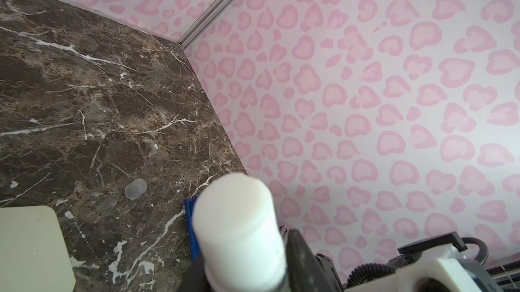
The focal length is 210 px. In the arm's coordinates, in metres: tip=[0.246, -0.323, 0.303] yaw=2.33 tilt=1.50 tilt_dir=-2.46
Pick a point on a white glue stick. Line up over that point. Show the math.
White glue stick: pixel (247, 291)
Where the gripper would land: below the picture
Gap right in the picture ≈ -0.016 m
Gap up in the picture ≈ -0.024 m, ignoring height (the point only appears above the landing spot because of the viewpoint)
Picture right, in the arm's axes = (cos(yaw), sin(yaw)) = (cos(2.33), sin(2.33)) = (-0.688, 0.725)
Picture up, in the arm's axes = (-sin(yaw), cos(yaw)) = (-0.725, -0.688)
Move = gap right × picture right + gap up × picture up = -0.016 × (-0.688, 0.725) + (-0.024) × (-0.725, -0.688) = (0.028, 0.005) m
New position = tip + move = (0.246, -0.323) + (0.028, 0.005) = (0.274, -0.318) m
Length of the move = √(0.028² + 0.005²) = 0.028 m
Lined up to begin with (within 0.02 m)? 0.028 ≥ 0.02, so no
